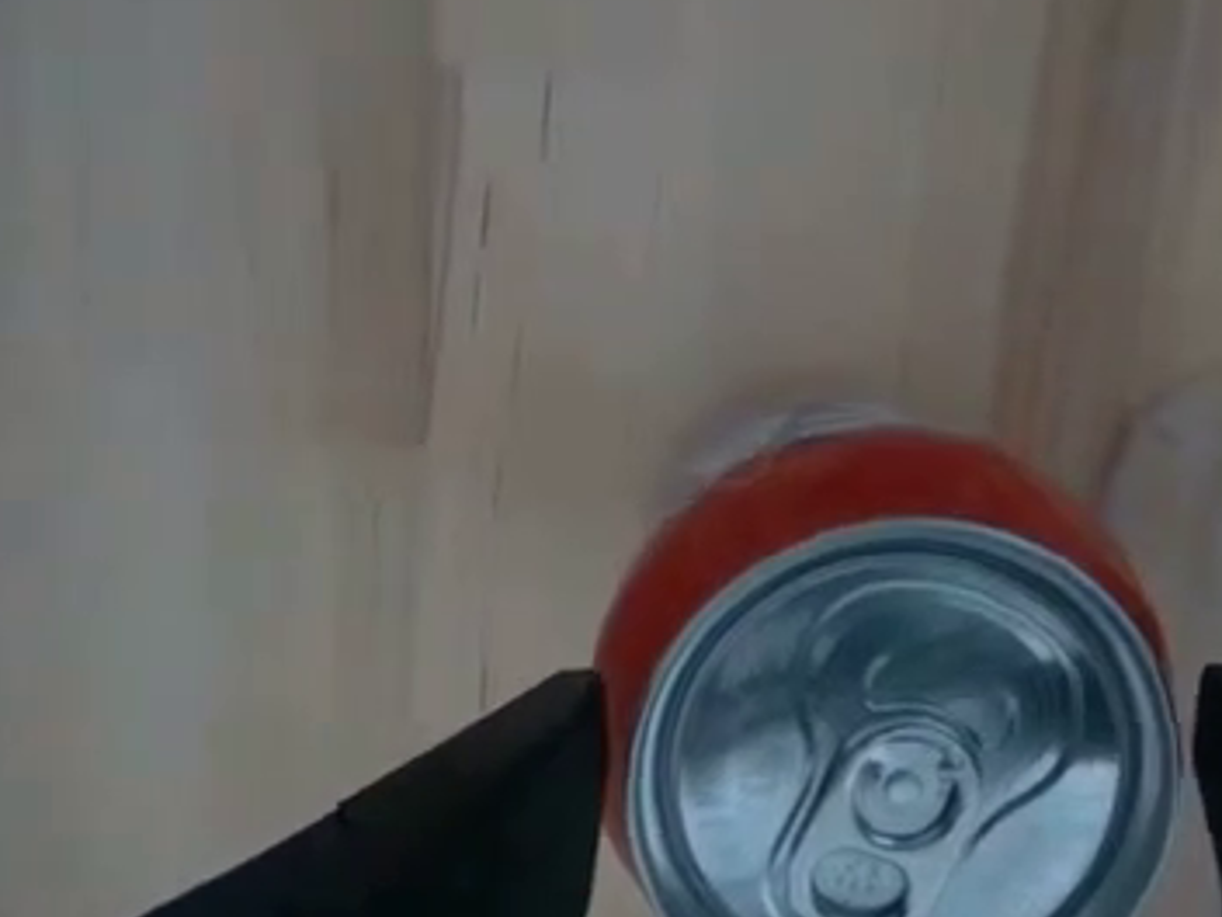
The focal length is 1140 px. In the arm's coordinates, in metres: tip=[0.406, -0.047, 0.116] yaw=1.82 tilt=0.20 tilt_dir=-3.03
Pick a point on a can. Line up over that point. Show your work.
Can: pixel (893, 752)
Spot straight below the gripper: (882, 714)
Error right in the image ≈ 0.001 m
Error up in the image ≈ -0.003 m
Image right, in the arm's axes = (cos(yaw), sin(yaw)) = (cos(1.82), sin(1.82)) = (-0.247, 0.969)
Image up, in the arm's axes = (-sin(yaw), cos(yaw)) = (-0.969, -0.247)
Move = error right · image right + error up · image up = 0.001 · (-0.247, 0.969) + (-0.003) · (-0.969, -0.247) = (0.003, 0.002) m
Goal = tip + move = (0.406, -0.047) + (0.003, 0.002) = (0.409, -0.045) m
Length of the move = √(0.003² + 0.002²) = 0.004 m
Lined up already (within 0.02 m)? 0.004 < 0.02, so yes
